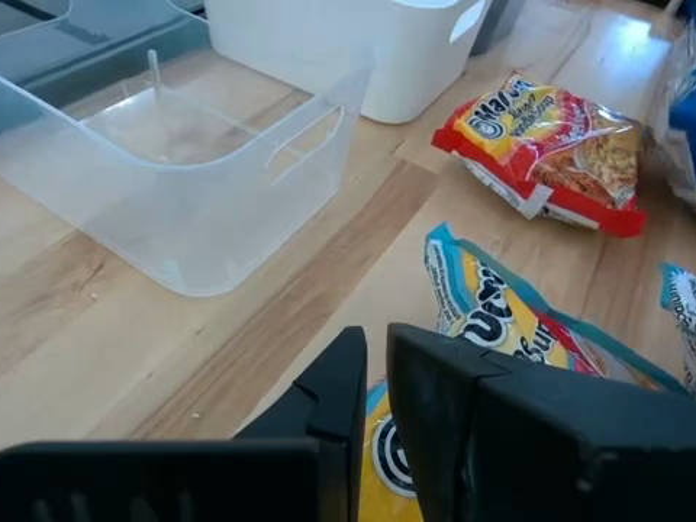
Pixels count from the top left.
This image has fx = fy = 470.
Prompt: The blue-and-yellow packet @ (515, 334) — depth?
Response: Approx. 14.5cm.

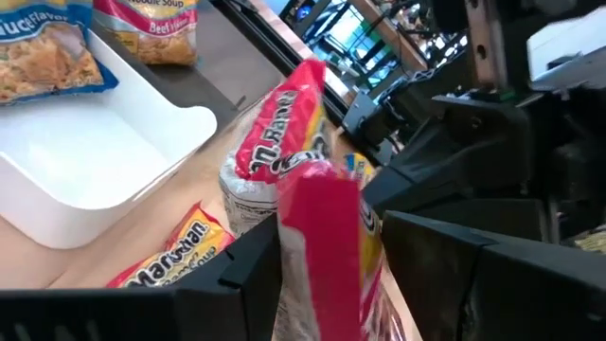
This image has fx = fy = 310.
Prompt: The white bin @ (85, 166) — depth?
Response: Approx. 24.9cm.

